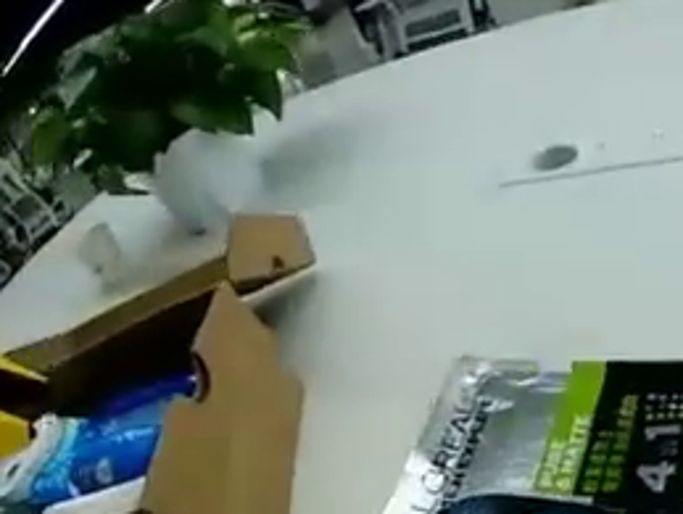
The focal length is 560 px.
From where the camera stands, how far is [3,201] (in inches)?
199.91

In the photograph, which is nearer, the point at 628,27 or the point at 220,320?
the point at 220,320

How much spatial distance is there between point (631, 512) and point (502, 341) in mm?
131

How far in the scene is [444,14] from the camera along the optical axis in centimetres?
300.7

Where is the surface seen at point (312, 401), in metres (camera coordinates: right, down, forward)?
(-0.019, 0.088, 0.333)

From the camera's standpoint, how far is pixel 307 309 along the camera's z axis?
42.9 centimetres

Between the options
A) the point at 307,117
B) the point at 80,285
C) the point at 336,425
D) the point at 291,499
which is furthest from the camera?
the point at 307,117

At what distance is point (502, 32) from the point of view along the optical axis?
0.91 m

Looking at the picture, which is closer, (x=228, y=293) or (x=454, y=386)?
(x=454, y=386)

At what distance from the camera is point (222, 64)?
25.45 inches

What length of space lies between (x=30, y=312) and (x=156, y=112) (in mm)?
613

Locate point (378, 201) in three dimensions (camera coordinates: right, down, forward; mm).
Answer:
(35, -53, 532)

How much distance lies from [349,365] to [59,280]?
917mm

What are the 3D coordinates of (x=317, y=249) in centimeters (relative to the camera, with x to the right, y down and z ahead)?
(-2.2, -0.7, 50.6)

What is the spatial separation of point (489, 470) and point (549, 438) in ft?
0.10

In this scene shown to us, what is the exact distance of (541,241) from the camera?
1.143 ft

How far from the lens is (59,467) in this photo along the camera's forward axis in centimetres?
31.5

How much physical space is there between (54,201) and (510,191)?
579.0cm

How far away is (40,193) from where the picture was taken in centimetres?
521.0

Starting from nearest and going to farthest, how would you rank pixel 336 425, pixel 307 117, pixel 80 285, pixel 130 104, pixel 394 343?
pixel 336 425, pixel 394 343, pixel 130 104, pixel 80 285, pixel 307 117

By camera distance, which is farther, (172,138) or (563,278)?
(172,138)

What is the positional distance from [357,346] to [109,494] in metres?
0.18

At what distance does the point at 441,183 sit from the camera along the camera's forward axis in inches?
19.59
